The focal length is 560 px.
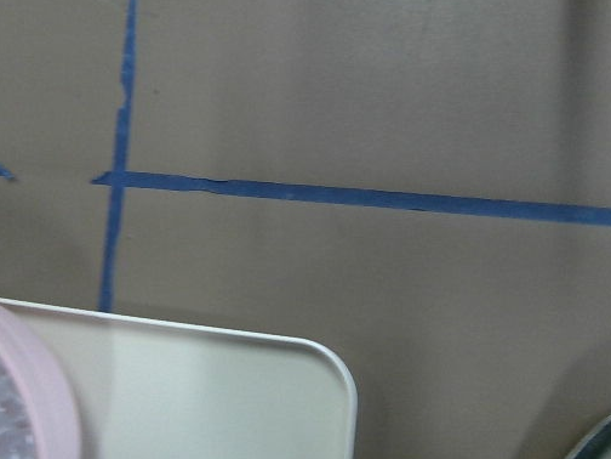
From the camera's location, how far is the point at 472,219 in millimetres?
329

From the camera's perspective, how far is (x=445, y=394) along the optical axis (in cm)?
32.7

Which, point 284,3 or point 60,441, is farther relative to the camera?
point 284,3

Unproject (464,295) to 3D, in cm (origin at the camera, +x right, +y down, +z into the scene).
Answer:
(9.2, 3.8, 32.8)

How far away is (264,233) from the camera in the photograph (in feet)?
1.141

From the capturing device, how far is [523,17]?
0.330 m

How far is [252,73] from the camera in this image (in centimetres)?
35.3

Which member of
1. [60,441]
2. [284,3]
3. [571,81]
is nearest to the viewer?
[60,441]

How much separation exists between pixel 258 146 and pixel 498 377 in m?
0.197

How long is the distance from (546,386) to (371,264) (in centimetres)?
11.9

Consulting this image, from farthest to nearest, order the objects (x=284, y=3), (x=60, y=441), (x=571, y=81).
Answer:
1. (x=284, y=3)
2. (x=571, y=81)
3. (x=60, y=441)

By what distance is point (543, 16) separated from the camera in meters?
0.328

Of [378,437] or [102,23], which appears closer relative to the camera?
[378,437]

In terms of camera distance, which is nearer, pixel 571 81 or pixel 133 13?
pixel 571 81

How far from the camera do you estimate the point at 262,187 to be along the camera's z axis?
34.9cm

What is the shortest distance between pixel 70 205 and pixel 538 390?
31.0 cm

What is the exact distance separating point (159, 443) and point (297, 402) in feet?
0.306

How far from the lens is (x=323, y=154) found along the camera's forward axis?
0.344m

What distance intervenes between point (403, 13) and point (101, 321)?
0.881ft

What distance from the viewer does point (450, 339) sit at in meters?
0.328

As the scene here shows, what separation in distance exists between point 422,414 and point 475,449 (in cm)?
3.5

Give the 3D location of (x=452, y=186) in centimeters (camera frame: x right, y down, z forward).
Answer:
(8.6, -2.5, 33.2)

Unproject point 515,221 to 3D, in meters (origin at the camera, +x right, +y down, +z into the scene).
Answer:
(0.120, -0.004, 0.325)
